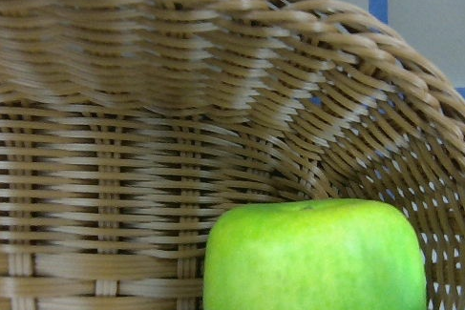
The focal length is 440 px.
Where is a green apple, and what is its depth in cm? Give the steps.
Position in the image: (314, 294)
Endpoints: (204, 296), (425, 296)
Apparent size = 425 − 204 = 221 px
Physical size ≈ 8.2 cm
Depth = focal length × physical size / apparent size = 440 × 8.2 / 221 = 16.3 cm
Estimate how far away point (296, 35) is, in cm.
15.6
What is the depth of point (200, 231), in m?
0.199
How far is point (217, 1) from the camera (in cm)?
14.1
